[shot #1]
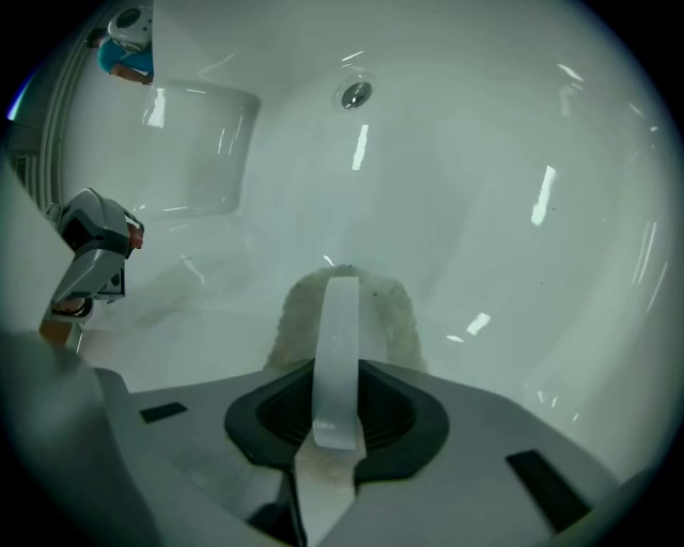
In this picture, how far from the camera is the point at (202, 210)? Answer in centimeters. 51.3 centimetres.
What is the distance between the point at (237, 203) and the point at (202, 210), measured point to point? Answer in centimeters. 21.1 centimetres.
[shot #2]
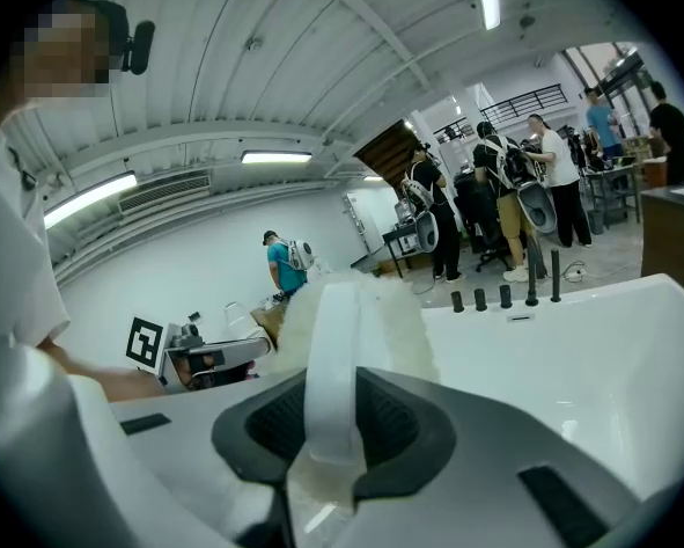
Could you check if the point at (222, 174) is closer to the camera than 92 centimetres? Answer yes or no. No.
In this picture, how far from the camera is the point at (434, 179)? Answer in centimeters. 168.8 centimetres.
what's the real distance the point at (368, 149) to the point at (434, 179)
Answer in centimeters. 238.6 centimetres.
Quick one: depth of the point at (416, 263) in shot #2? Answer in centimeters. 312.9 centimetres.
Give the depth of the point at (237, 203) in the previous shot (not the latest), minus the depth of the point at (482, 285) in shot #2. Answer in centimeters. -116.8 centimetres.
